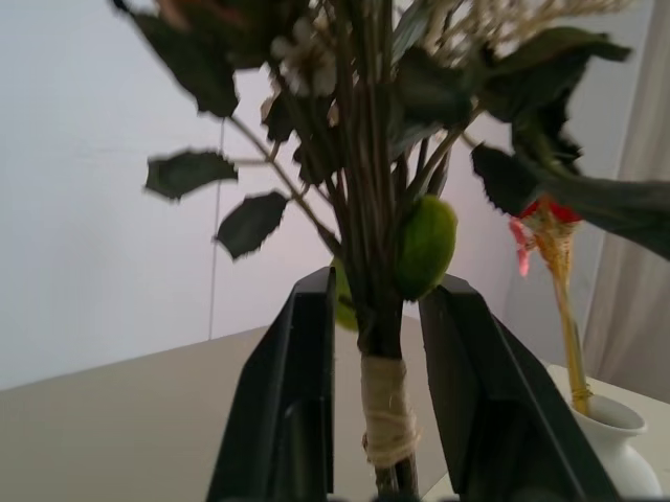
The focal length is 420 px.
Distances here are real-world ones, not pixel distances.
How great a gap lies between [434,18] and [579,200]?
0.174ft

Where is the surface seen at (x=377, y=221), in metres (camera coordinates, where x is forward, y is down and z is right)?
(0.091, -0.007, 0.009)

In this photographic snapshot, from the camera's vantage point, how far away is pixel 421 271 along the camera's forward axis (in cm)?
8.6

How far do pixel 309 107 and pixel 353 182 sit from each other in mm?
20

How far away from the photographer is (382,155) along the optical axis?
0.291 ft

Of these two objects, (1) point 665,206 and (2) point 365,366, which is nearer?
(1) point 665,206

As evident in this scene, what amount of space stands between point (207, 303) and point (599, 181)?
1.936 ft

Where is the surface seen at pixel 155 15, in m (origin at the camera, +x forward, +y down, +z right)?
(0.088, -0.052, -0.039)

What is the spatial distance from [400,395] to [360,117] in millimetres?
64

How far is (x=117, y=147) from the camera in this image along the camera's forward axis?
476 millimetres

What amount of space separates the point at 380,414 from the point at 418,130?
0.215 ft

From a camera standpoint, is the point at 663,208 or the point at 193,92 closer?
the point at 663,208

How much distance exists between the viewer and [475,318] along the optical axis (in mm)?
75

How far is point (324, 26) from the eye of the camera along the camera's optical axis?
0.09 meters

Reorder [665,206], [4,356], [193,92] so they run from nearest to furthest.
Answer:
[665,206]
[193,92]
[4,356]

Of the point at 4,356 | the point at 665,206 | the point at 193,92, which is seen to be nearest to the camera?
the point at 665,206

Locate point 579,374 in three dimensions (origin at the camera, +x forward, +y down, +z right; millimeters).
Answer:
(306, 92, 183)

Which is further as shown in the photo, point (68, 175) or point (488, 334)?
point (68, 175)

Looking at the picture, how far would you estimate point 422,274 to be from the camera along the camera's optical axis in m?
0.09

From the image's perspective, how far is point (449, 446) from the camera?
7.5cm

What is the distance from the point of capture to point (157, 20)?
8.8cm

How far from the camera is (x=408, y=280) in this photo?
0.289 ft

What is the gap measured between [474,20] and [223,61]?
58mm
